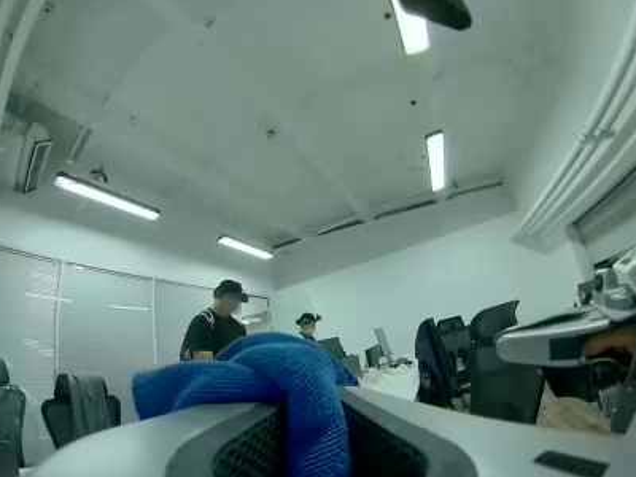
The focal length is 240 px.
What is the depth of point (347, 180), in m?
3.634
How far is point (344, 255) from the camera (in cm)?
485.2
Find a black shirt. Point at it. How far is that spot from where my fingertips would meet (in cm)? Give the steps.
Where the fingertips would meet: at (326, 381), depth ≈ 11.0 cm
Black shirt: at (204, 339), depth ≈ 161.0 cm
Ahead = object depth - fingertip depth = 161.0 - 11.0 = 150.0 cm
Right of the fingertips ≈ -76.4 cm
Down from the fingertips ≈ 44.0 cm
Total distance = √(ahead² + right² + down²) = √(150.0² + (-76.4)² + 44.0²) = 174.0 cm
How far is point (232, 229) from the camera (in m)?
4.577
